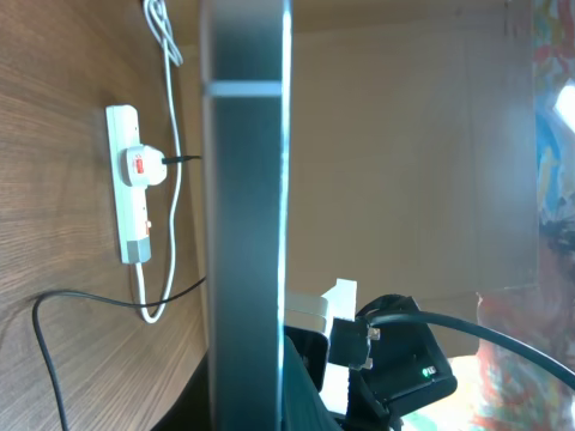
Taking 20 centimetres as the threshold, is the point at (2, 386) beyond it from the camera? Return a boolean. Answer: True
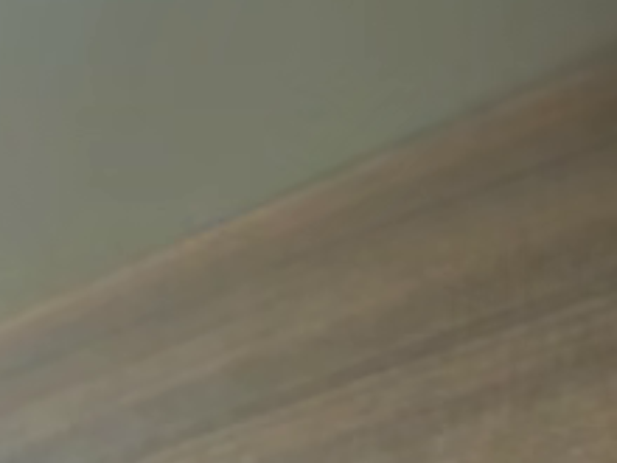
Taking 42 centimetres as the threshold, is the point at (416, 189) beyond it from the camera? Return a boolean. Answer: True
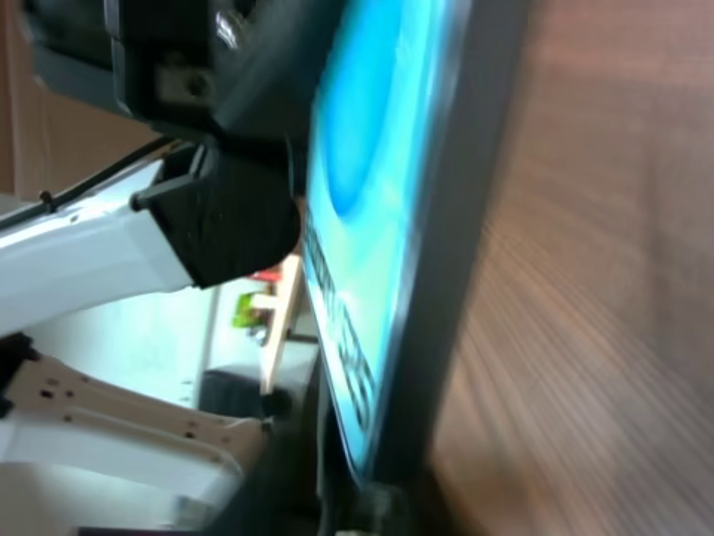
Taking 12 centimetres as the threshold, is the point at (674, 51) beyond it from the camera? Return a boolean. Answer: True
